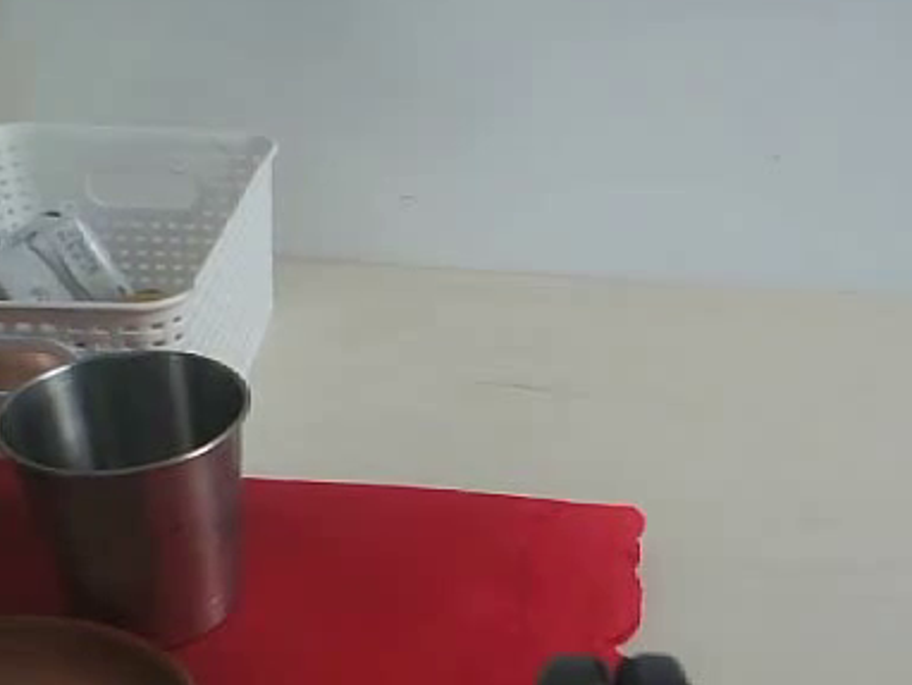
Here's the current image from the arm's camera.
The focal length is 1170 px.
the white lattice basket at (175, 199) is the destination; in depth from the camera, the cup at (122, 442) goes farther
to get centred horizontally in the frame, the cup at (122, 442) needs to go right.
The answer for where the cup at (122, 442) is vertically in the image relative to the white lattice basket at (175, 199) is down.
